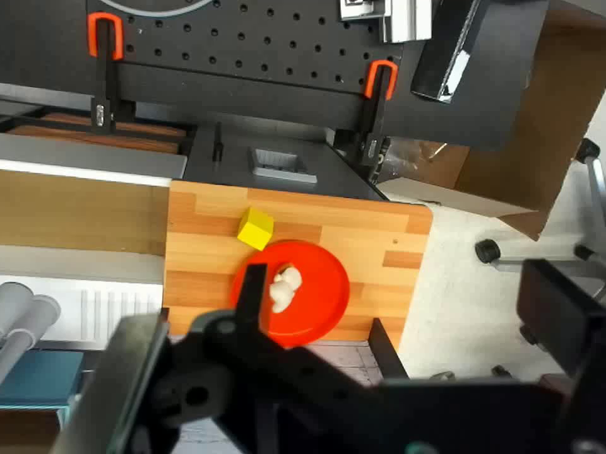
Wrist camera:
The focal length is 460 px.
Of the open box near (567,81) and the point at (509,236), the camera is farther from the point at (509,236).
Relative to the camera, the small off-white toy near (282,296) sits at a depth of 68.0 centimeters.
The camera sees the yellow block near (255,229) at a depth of 63.7 centimeters.
